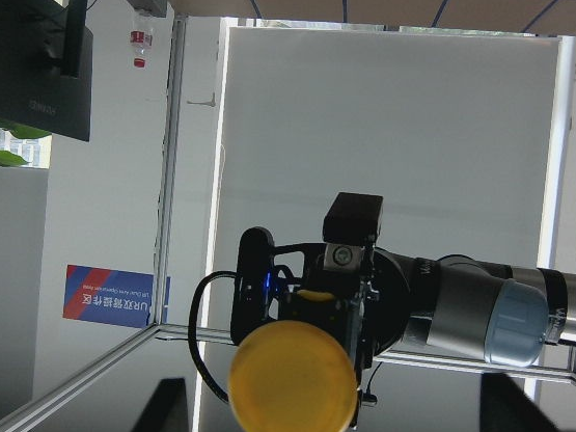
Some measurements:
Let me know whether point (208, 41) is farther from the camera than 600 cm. No
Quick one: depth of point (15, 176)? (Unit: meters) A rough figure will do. 2.68 m
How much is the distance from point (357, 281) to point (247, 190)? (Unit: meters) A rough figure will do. 2.35 m
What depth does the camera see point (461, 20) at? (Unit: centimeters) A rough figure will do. 124 cm
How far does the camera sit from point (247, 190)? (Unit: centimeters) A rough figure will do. 258 cm
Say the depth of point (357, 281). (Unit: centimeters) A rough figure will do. 25 cm
